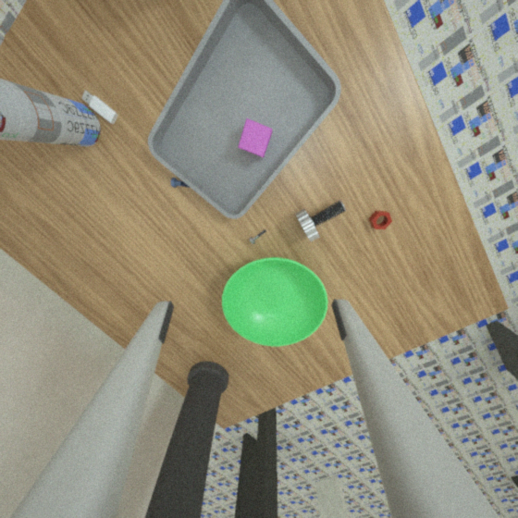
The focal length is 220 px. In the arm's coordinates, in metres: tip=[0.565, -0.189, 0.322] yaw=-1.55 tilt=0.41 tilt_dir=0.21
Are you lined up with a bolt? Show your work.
Bolt: pixel (256, 237)
Spot straight below the gripper: (266, 209)
Error right in the picture: about -0.015 m
Error up in the picture: about -0.043 m
Picture right, in the arm's axes = (cos(yaw), sin(yaw)) = (cos(-1.55), sin(-1.55)) = (0.021, -1.000)
Picture up, in the arm's axes = (-sin(yaw), cos(yaw)) = (1.000, 0.021)
Move = error right * picture right + error up * picture up = -0.015 * (0.021, -1.000) + (-0.043) * (1.000, 0.021) = (-0.043, 0.014) m
Target = tip + move = (0.565, -0.189) + (-0.043, 0.014) = (0.522, -0.175) m
Distance to move = sqrt((-0.043)^2 + 0.014^2) = 0.045 m
Lined up (within 0.02 m)? 0.045 >= 0.02, so no
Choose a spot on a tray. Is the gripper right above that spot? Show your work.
Tray: pixel (235, 88)
Spot straight below the gripper: (266, 209)
Error right in the picture: about -0.042 m
Error up in the picture: about 0.154 m
Picture right, in the arm's axes = (cos(yaw), sin(yaw)) = (cos(-1.55), sin(-1.55)) = (0.021, -1.000)
Picture up, in the arm's axes = (-sin(yaw), cos(yaw)) = (1.000, 0.021)
Move = error right * picture right + error up * picture up = -0.042 * (0.021, -1.000) + 0.154 * (1.000, 0.021) = (0.153, 0.045) m
Target = tip + move = (0.565, -0.189) + (0.153, 0.045) = (0.718, -0.144) m
Distance to move = sqrt(0.153^2 + 0.045^2) = 0.159 m
Lined up (within 0.02 m)? 0.159 >= 0.02, so no
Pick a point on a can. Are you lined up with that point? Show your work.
Can: pixel (44, 117)
Spot straight below the gripper: (266, 209)
Error right in the picture: about -0.232 m
Error up in the picture: about 0.111 m
Picture right, in the arm's axes = (cos(yaw), sin(yaw)) = (cos(-1.55), sin(-1.55)) = (0.021, -1.000)
Picture up, in the arm's axes = (-sin(yaw), cos(yaw)) = (1.000, 0.021)
Move = error right * picture right + error up * picture up = -0.232 * (0.021, -1.000) + 0.111 * (1.000, 0.021) = (0.106, 0.234) m
Target = tip + move = (0.565, -0.189) + (0.106, 0.234) = (0.671, 0.045) m
Distance to move = sqrt(0.106^2 + 0.234^2) = 0.257 m
Lined up (within 0.02 m)? 0.257 >= 0.02, so no
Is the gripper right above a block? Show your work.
Block: pixel (255, 138)
Spot straight below the gripper: (266, 209)
Error right in the picture: about -0.013 m
Error up in the picture: about 0.095 m
Picture right, in the arm's axes = (cos(yaw), sin(yaw)) = (cos(-1.55), sin(-1.55)) = (0.021, -1.000)
Picture up, in the arm's axes = (-sin(yaw), cos(yaw)) = (1.000, 0.021)
Move = error right * picture right + error up * picture up = -0.013 * (0.021, -1.000) + 0.095 * (1.000, 0.021) = (0.095, 0.015) m
Target = tip + move = (0.565, -0.189) + (0.095, 0.015) = (0.660, -0.174) m
Distance to move = sqrt(0.095^2 + 0.015^2) = 0.096 m
Lined up (within 0.02 m)? 0.096 >= 0.02, so no
